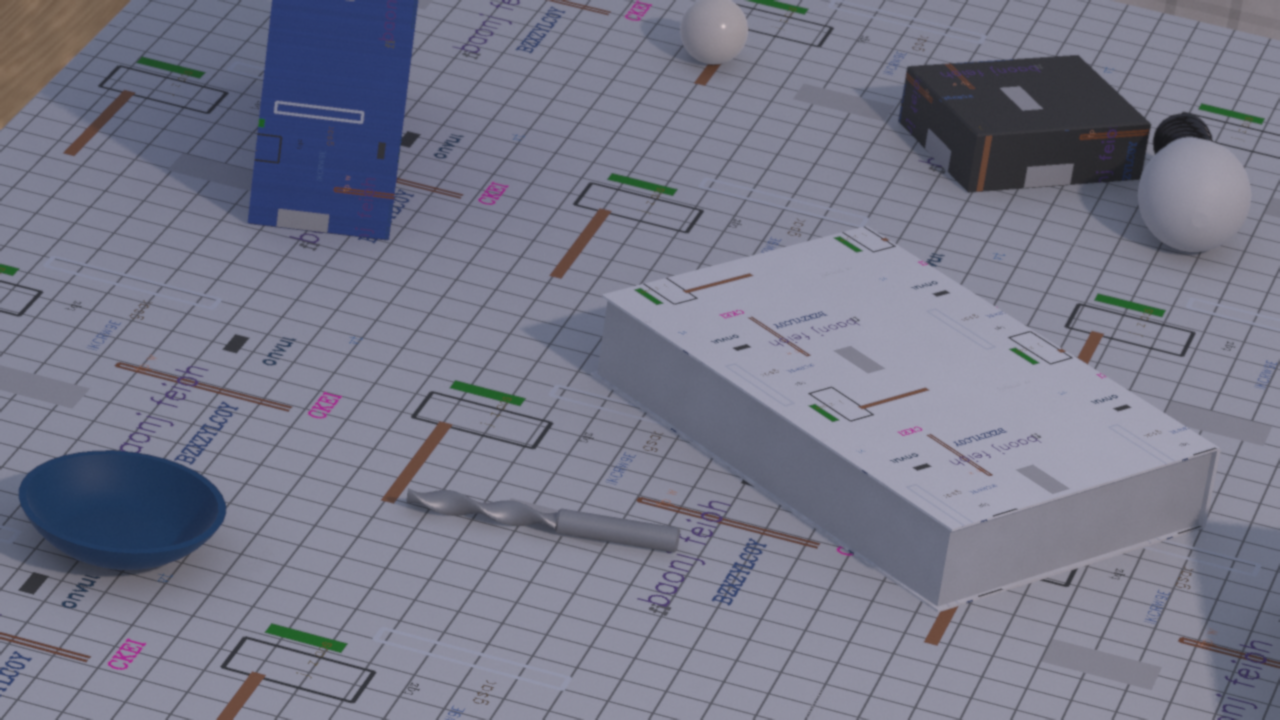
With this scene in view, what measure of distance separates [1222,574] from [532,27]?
507mm

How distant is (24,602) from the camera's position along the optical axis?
2122 millimetres

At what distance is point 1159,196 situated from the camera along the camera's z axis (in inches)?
97.64

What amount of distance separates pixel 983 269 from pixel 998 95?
0.386ft

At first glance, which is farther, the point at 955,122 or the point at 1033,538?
the point at 955,122

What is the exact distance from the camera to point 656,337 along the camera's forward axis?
7.543 ft

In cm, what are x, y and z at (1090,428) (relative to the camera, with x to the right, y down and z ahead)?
(17.2, 2.6, 227.1)

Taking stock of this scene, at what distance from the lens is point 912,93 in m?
2.565

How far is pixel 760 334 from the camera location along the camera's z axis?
230.5 cm

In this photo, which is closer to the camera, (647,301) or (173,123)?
(647,301)

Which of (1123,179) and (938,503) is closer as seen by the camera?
(938,503)

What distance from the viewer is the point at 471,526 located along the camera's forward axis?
7.261 ft

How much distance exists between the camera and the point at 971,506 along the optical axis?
2.202 m

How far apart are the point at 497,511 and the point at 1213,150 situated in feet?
1.391

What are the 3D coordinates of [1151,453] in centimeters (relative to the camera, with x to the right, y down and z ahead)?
(19.5, 3.6, 225.9)

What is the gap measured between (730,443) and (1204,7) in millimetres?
694

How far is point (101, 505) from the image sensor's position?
7.159 feet
